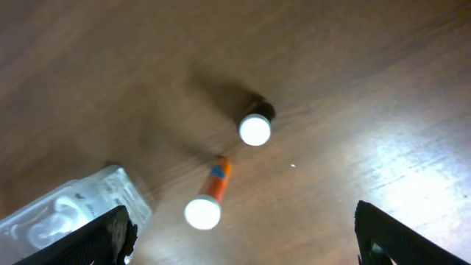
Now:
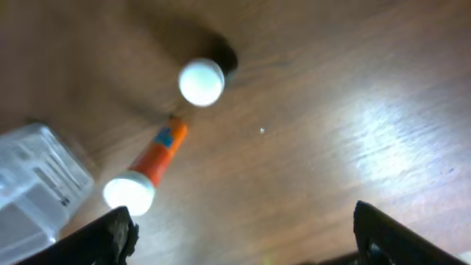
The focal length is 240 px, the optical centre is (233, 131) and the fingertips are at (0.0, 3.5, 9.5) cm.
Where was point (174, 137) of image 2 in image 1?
[225, 172]
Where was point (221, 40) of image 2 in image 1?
[259, 98]
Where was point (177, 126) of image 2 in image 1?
[225, 163]
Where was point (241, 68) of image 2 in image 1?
[276, 117]
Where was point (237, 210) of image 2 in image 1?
[273, 239]
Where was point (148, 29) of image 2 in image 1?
[204, 91]
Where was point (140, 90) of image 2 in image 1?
[196, 136]
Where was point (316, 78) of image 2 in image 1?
[334, 122]
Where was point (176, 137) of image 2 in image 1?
[226, 172]
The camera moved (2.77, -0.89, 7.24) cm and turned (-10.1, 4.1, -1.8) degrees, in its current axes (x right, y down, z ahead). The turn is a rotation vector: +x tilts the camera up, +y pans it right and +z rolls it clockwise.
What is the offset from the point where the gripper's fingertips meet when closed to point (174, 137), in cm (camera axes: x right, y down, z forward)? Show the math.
Match in image 1: (225, 172)
Lens distortion: small
Corrected for the turn = (225, 172) rotated by (10.1, -4.1, 1.8) degrees = (207, 129)
Shift in x = 207 − 174 = 33 px
Pixels from centre = 207 − 233 = -26 px
Depth = (focal length × move right − pixels from centre × move ahead) / shift = (240 × 2.77 − (-26) × 7.24) / 33 = (664.8 − (-188.24)) / 33 = 853.04 / 33 = 25.8 cm
Right of the camera = (x − centre x) × depth / focal length = (174 − 233) × 25.8 / 240 = -6.3 cm
Down from the camera = (y − centre y) × depth / focal length = (137 − 131) × 25.8 / 240 = 0.6 cm
Offset = (right, down, depth) − fingertips = (-6.3, 0.6, 25.8) − (0.0, 3.5, 9.5) = (-6.3, -2.9, 16.3) cm
Between the fingers? no
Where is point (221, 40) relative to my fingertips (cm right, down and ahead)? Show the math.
Match in image 1: (259, 98)
Lens distortion: small
Corrected for the turn = (259, 98) rotated by (10.1, -4.1, 1.8) degrees = (244, 54)
Shift in x = 244 − 221 = 23 px
Pixels from centre = 244 − 233 = 11 px
Depth = (focal length × move right − pixels from centre × move ahead) / shift = (240 × 2.77 − 11 × 7.24) / 23 = (664.8 − 79.64) / 23 = 585.16 / 23 = 25.4 cm
Right of the camera = (x − centre x) × depth / focal length = (221 − 233) × 25.4 / 240 = -1.3 cm
Down from the camera = (y − centre y) × depth / focal length = (40 − 131) × 25.4 / 240 = -9.6 cm
Offset = (right, down, depth) − fingertips = (-1.3, -9.6, 25.4) − (0.0, 3.5, 9.5) = (-1.3, -13.1, 15.9) cm
Between the fingers? no
